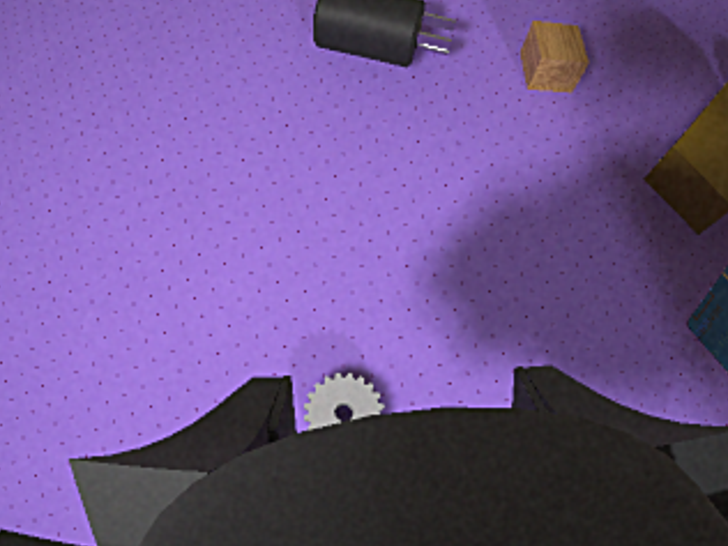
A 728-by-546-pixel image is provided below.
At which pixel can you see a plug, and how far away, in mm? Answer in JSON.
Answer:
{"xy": [376, 24], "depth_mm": 232}

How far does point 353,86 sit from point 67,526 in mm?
223

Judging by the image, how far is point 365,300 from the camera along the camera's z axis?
0.222 meters

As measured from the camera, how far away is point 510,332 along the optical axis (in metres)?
0.220

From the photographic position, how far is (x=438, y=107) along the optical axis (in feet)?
0.830

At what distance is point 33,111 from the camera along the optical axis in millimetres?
242

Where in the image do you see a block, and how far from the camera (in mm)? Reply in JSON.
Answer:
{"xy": [554, 56], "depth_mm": 238}

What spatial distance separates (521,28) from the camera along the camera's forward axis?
0.273 meters

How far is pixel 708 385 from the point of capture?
21.5 cm

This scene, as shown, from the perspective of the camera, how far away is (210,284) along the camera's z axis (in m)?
0.220

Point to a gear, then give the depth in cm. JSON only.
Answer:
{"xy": [337, 397], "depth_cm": 20.0}

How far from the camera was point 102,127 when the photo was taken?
0.241m

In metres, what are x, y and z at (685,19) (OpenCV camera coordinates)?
(0.196, -0.149, 0.287)

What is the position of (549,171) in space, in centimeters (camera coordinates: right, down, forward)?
(8.3, -4.4, 24.5)
